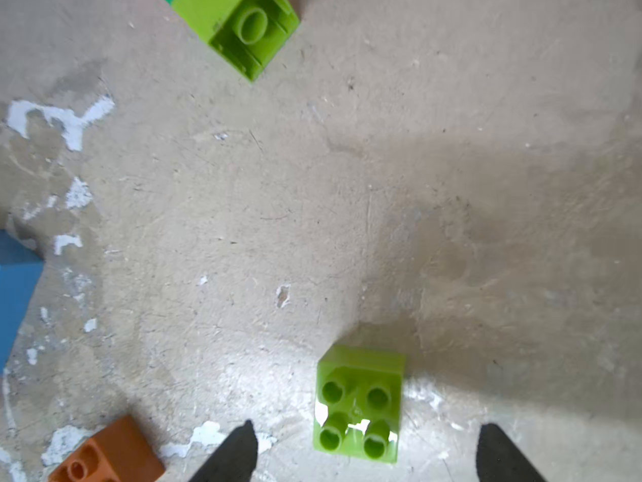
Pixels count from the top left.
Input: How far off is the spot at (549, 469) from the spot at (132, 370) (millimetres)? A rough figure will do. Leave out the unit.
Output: 187
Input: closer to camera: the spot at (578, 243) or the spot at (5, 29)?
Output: spot at (578, 243)
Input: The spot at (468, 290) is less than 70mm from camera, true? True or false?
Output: False.
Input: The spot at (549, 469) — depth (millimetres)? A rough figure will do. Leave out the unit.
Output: 120
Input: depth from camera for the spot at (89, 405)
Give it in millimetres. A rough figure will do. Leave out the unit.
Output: 184
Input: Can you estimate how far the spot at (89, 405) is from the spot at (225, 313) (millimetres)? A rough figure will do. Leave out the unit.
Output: 88
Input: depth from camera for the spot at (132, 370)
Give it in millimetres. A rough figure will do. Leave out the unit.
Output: 175
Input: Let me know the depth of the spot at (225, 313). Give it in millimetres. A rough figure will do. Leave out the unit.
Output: 159
